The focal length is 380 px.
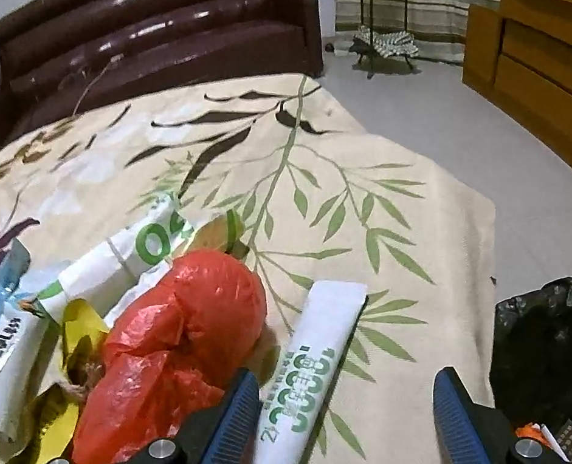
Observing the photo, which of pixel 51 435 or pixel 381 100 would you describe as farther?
pixel 381 100

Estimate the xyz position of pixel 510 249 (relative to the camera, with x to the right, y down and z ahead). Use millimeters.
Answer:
(623, 36, 917)

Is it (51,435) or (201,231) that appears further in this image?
(201,231)

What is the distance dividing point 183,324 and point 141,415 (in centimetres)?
3.1

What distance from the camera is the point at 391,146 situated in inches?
9.39

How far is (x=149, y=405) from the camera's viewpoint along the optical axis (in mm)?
96

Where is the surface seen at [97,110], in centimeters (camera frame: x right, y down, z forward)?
(-27.7, -18.1, 47.7)

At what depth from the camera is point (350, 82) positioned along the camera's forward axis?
77.20 inches

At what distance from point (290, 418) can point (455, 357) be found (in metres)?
0.066

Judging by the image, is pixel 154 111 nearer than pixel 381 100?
Yes

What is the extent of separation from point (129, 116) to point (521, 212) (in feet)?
3.650

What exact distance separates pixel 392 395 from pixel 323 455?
32 mm

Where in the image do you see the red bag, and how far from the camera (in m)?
(183, 353), 0.111 m

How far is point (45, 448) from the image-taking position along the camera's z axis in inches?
3.89

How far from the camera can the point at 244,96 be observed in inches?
14.95

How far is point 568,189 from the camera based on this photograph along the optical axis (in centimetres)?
107.3

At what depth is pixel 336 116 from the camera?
0.375 m

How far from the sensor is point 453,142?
1.369m
